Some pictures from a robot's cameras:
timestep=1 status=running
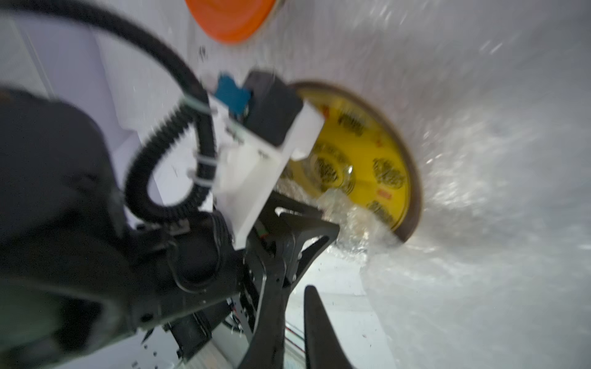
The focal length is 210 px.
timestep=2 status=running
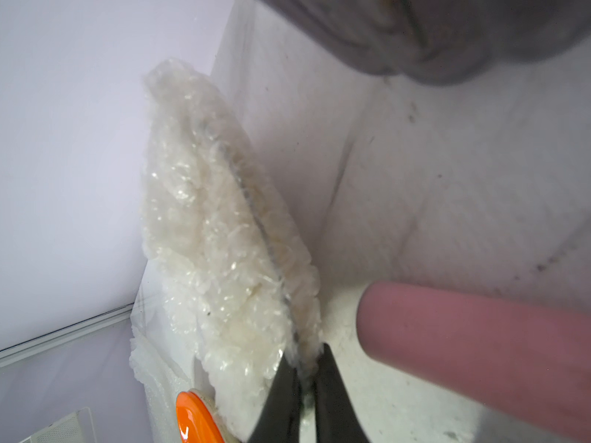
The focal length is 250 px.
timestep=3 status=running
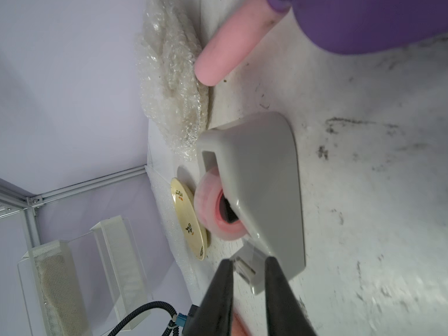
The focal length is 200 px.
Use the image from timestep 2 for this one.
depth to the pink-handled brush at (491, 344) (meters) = 0.053
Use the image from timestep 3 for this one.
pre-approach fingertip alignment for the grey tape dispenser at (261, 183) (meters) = right by 0.008, up by 0.020
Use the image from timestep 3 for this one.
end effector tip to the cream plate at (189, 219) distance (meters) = 0.364
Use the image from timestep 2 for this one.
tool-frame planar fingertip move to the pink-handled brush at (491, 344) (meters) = right by 0.040, up by 0.041
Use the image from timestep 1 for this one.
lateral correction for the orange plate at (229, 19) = left
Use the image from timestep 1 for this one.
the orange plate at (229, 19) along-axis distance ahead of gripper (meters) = 0.171
